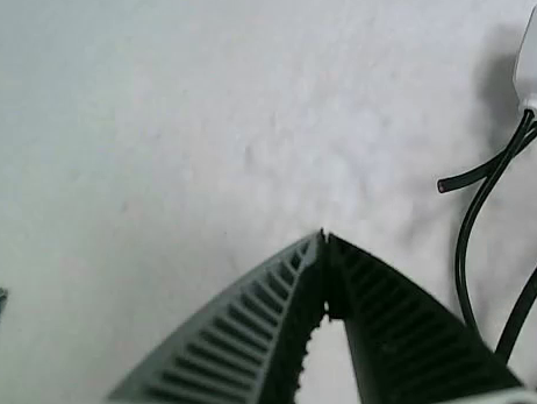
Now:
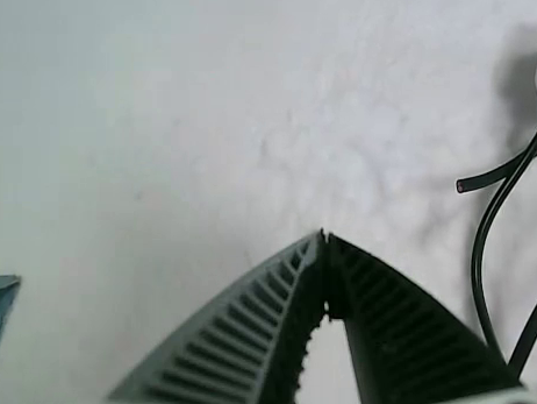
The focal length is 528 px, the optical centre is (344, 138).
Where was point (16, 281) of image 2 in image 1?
[3, 294]
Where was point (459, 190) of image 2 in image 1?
[441, 190]
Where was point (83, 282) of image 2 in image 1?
[70, 292]
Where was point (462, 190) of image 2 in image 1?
[443, 190]
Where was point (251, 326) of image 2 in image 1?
on the gripper
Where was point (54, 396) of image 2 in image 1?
out of view
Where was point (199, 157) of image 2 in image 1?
[184, 164]
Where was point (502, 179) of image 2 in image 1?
[483, 178]
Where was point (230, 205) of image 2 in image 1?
[216, 211]
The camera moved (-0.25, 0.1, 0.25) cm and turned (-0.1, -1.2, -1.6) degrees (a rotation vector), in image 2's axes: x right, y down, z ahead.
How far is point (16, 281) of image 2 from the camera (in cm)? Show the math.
Same point in image 1: (3, 294)
Lens distortion: small
Corrected for the turn = (3, 294) rotated by (0.1, 1.2, 1.6) degrees = (15, 282)
Shift in x = 15 - 16 = -1 px, too small to triangulate
Depth by eye ~ 21.0 cm
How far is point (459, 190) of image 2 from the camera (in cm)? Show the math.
Same point in image 1: (441, 190)
Lens distortion: small
Corrected for the turn = (441, 190) rotated by (0.1, 1.2, 1.6) degrees = (451, 192)
Shift in x = 451 - 459 = -8 px, too small to triangulate
Depth by eye ~ 19.3 cm
